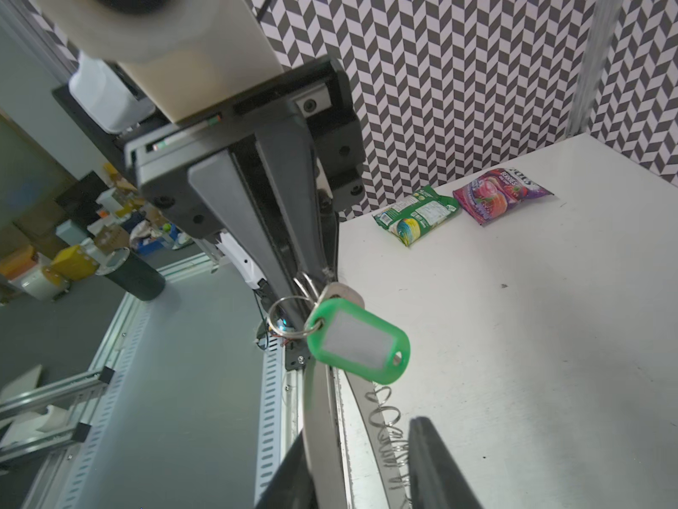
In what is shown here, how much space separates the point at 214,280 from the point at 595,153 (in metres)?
0.933

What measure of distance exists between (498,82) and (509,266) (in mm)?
373

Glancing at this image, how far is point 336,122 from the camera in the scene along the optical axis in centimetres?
13.8

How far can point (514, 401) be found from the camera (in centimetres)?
36.8

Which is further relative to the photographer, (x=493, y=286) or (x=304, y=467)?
(x=493, y=286)

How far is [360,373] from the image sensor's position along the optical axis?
0.305ft

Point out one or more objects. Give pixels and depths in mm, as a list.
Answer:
- plate (320, 422): 71 mm
- purple snack packet (498, 194): 594 mm
- green tag (361, 348): 92 mm

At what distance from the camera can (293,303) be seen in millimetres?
105

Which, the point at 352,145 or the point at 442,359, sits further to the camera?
the point at 442,359

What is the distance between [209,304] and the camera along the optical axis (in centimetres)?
67.9

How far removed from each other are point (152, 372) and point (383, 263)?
0.528m

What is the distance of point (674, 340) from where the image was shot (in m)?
0.355

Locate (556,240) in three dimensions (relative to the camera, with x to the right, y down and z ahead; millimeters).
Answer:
(404, -24, 511)

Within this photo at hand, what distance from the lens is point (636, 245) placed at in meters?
0.459

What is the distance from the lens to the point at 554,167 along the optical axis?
623 mm

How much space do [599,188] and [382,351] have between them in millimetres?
702

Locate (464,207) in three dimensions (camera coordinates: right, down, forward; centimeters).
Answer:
(28.3, -9.6, 62.7)

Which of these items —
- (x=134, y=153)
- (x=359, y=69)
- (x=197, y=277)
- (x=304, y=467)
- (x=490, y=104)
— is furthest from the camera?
(x=197, y=277)
